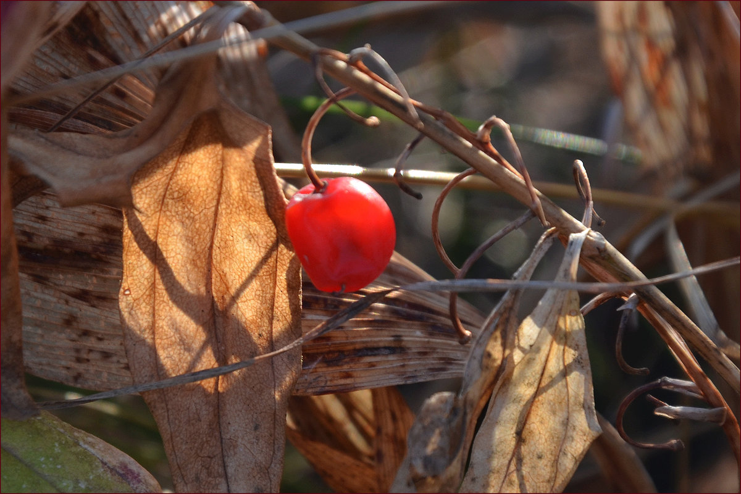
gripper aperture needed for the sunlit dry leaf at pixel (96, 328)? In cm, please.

1.5

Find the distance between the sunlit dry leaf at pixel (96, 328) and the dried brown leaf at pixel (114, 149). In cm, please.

1.8

